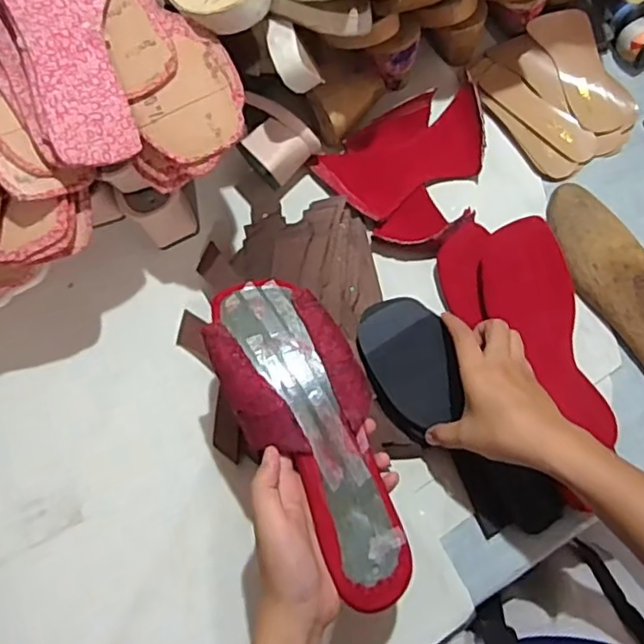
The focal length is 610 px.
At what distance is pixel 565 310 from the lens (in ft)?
1.74

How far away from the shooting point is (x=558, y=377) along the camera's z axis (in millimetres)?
527

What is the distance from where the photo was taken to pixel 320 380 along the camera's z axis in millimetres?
464

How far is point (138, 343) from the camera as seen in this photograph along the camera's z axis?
61.8cm

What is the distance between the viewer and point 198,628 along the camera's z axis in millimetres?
547

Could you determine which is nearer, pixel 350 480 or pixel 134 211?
pixel 350 480

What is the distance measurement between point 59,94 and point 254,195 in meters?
0.22

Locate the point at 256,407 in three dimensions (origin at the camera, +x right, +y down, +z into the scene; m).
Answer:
(-0.039, 0.054, 0.456)

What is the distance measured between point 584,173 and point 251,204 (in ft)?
1.17

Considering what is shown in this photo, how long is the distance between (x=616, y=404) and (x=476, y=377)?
163 mm

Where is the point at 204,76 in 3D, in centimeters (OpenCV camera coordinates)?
(-8.9, -19.4, 47.2)

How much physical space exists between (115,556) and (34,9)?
0.43 meters

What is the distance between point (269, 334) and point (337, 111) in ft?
0.86

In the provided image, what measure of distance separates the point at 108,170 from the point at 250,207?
14.5 centimetres

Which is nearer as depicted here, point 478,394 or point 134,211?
point 478,394

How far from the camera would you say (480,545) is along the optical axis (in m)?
0.53

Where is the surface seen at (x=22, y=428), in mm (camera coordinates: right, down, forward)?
(-250, 82, 608)

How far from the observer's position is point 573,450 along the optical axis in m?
0.42

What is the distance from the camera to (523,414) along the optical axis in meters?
0.44

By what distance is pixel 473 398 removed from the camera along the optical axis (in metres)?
0.47
